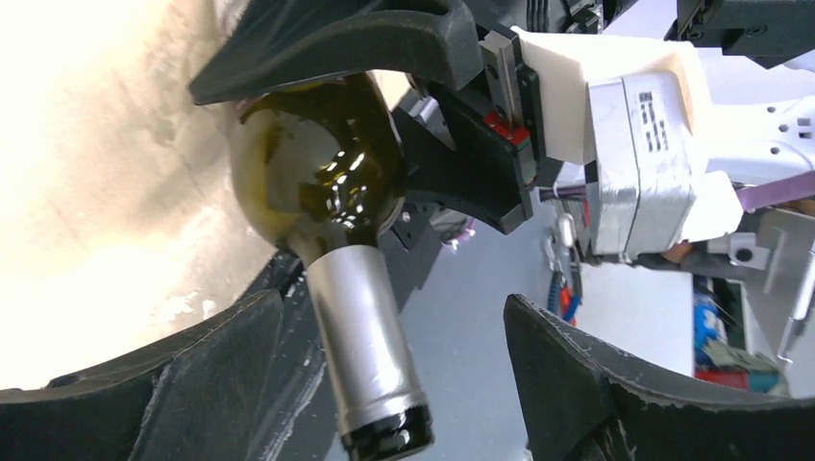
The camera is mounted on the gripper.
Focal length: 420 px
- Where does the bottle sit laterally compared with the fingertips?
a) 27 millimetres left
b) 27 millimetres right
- a) 27 millimetres left
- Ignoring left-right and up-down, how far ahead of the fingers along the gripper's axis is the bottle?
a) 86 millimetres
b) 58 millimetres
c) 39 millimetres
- c) 39 millimetres
